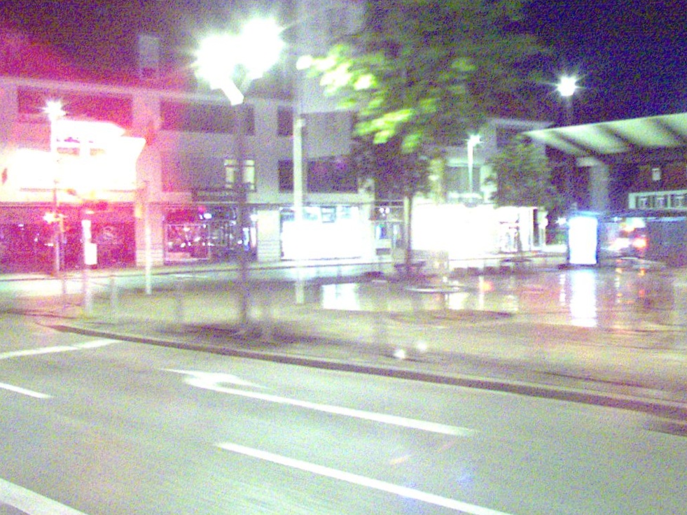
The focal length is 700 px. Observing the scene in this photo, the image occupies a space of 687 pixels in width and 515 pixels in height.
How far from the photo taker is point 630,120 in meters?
7.95

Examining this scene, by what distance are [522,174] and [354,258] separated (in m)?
22.6

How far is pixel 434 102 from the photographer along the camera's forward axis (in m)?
10.4

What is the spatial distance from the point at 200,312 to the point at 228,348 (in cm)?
511

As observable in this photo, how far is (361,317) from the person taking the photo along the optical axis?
40.4 feet

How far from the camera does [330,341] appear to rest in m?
9.97

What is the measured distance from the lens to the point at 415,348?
9.13 meters

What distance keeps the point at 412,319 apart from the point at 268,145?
33805mm

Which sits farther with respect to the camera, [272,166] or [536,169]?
[272,166]

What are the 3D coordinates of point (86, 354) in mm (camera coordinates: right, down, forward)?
(-3814, 1396, 10286)

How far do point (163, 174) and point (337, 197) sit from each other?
11905 mm

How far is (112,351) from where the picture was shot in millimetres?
10384

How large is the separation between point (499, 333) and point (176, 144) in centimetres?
3380

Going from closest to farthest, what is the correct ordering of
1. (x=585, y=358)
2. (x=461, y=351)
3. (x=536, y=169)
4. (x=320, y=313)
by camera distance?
(x=585, y=358)
(x=461, y=351)
(x=320, y=313)
(x=536, y=169)

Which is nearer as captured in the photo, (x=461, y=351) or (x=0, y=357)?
(x=461, y=351)

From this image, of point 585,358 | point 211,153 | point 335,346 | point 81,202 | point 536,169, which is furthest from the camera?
point 211,153

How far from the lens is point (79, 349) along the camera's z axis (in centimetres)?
1068

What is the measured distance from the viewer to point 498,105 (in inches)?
473

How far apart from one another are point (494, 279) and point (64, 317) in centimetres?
1569

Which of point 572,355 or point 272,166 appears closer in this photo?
point 572,355

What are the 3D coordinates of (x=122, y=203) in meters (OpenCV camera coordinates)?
(-12.52, -3.01, 39.18)

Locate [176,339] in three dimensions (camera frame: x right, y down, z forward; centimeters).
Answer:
(-258, 123, 1076)

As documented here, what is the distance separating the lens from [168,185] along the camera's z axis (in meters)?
40.7
